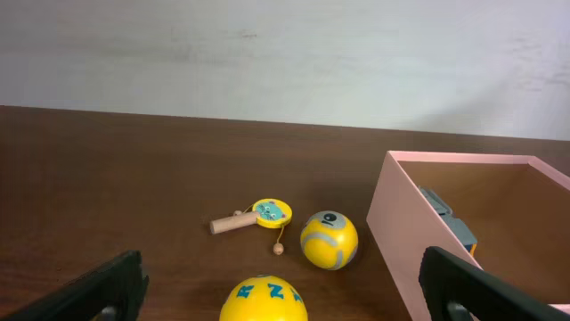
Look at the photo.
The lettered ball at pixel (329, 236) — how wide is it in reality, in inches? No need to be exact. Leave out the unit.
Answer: 2
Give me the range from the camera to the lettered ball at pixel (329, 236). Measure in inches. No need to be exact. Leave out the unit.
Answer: 11
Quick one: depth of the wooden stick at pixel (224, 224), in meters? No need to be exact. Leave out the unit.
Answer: 0.33
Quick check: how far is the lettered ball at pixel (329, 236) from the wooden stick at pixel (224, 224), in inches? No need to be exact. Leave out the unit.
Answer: 5
